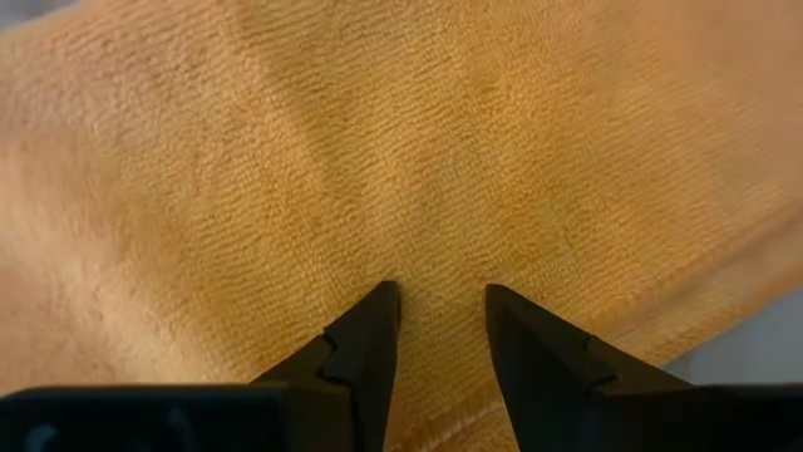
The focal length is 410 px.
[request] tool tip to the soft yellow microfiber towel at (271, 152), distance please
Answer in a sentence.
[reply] The soft yellow microfiber towel is 6.0cm away.
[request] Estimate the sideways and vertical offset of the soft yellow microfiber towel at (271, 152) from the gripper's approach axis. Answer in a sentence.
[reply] It's 4.5cm to the left and 3.8cm up in the gripper's frame.
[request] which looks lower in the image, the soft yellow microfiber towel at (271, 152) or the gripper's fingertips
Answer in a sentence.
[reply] In the image, the gripper's fingertips appear lower than the soft yellow microfiber towel at (271, 152).
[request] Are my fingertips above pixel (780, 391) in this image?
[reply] Yes.
